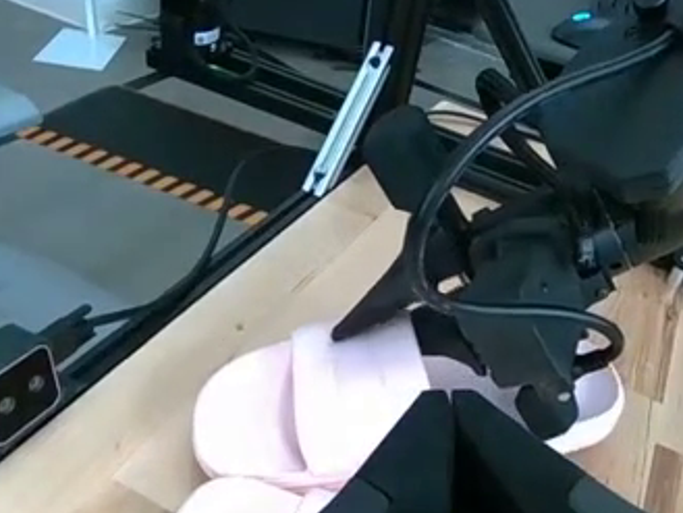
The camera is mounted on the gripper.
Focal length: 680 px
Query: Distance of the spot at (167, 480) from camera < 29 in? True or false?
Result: true
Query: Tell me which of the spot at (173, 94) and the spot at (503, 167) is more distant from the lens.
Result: the spot at (173, 94)
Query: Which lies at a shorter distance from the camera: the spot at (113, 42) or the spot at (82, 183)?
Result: the spot at (82, 183)
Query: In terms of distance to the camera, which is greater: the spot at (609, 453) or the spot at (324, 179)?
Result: the spot at (324, 179)
